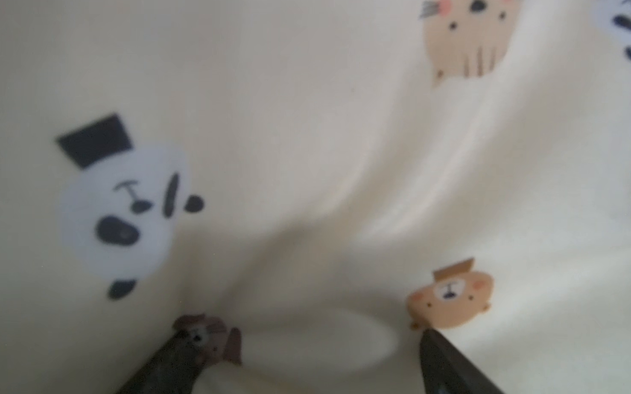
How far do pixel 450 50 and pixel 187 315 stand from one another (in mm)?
107

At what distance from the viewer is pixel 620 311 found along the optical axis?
0.338 feet

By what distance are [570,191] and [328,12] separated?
0.09m

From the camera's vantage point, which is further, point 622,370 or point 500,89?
point 622,370

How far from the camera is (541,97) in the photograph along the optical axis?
3.37 inches

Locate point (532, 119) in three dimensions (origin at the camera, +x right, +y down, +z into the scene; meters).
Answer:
(0.065, -0.022, 0.087)

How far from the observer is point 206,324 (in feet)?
0.31

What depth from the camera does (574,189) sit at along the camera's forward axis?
9.1cm

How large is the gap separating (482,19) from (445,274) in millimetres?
74

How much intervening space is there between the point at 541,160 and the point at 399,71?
5.2 centimetres

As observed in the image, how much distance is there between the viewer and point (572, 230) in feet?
0.31

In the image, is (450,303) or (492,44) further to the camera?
(450,303)

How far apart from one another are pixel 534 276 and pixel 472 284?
2.1 centimetres

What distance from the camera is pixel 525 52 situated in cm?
8.1

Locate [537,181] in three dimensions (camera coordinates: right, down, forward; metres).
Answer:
(0.068, -0.005, 0.090)

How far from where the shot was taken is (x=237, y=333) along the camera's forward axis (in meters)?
0.10

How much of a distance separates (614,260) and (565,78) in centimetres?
6.0

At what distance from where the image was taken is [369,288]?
0.10m

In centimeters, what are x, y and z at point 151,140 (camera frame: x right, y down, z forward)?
(-4.2, -1.4, 7.2)

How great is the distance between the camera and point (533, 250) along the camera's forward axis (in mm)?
95

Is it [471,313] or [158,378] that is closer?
[158,378]
